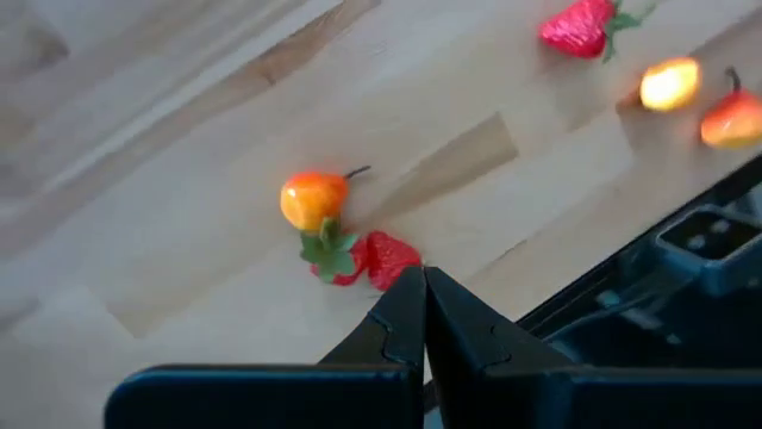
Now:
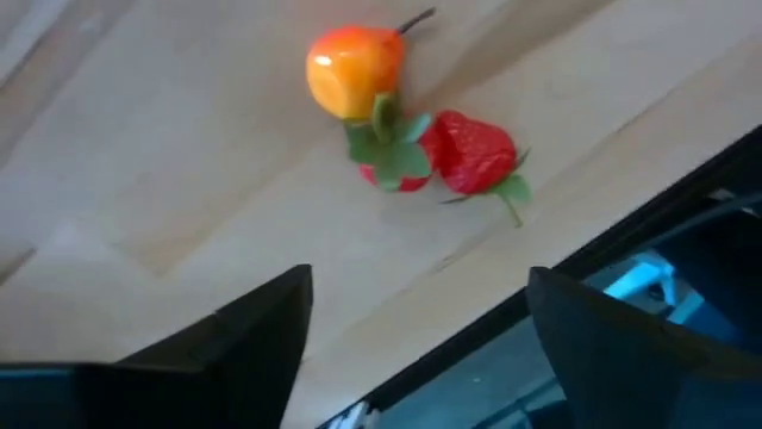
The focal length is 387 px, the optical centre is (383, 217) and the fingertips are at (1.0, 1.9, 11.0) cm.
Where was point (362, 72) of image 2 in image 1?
[316, 202]
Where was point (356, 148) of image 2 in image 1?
[307, 251]
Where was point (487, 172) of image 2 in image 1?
[397, 276]
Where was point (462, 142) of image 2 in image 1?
[382, 253]
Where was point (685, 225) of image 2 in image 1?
[579, 321]
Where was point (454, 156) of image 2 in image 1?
[376, 263]
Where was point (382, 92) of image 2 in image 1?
[328, 216]
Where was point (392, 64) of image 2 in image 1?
[336, 199]
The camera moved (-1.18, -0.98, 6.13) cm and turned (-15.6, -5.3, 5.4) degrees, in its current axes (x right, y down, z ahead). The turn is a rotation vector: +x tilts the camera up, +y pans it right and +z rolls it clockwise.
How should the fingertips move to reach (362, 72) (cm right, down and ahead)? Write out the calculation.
Match in image 1: (316, 202)
Lens distortion: small
With the camera's turn undone = (316, 202) rotated by (15.6, 5.3, -5.4) degrees = (344, 99)
Parallax in y = 99 - 72 = 27 px
Pixels from centre = 99 - 217 = -118 px
Depth = (focal length · move down - pixels from centre · move ahead) / parallax = (387 · (-0.98) - (-118) · 6.13) / 27 = (-379.26 - (-723.34)) / 27 = 344.08 / 27 = 12.7 cm
Right of the camera = (x - centre x) · depth / focal length = (362 - 383) · 12.7 / 387 = -0.7 cm
Down from the camera = (y - centre y) · depth / focal length = (72 - 217) · 12.7 / 387 = -4.8 cm
From the fingertips = (right, down, depth) - fingertips = (-0.7, -4.8, 12.7) - (1.0, 1.9, 11.0) = (-1.7, -6.7, 1.7) cm
Would the fingertips close on that exact spot? no
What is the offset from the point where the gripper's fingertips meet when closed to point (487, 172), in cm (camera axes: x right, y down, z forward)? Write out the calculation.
Match in image 1: (397, 276)
Lens distortion: small
With the camera's turn undone = (397, 276) rotated by (15.6, 5.3, -5.4) degrees = (434, 167)
Parallax in x = 434 - 487 = -53 px
Pixels from centre = 434 - 383 = 51 px
Depth = (focal length · move right - pixels from centre · move ahead) / parallax = (387 · (-1.18) - 51 · 6.13) / (-53) = (-456.66 - 312.63) / (-53) = -769.29 / (-53) = 14.5 cm
Right of the camera = (x - centre x) · depth / focal length = (487 - 383) · 14.5 / 387 = 3.9 cm
Down from the camera = (y - centre y) · depth / focal length = (172 - 217) · 14.5 / 387 = -1.7 cm
From the fingertips = (right, down, depth) - fingertips = (3.9, -1.7, 14.5) - (1.0, 1.9, 11.0) = (2.9, -3.6, 3.5) cm
Would the fingertips close on that exact spot? no
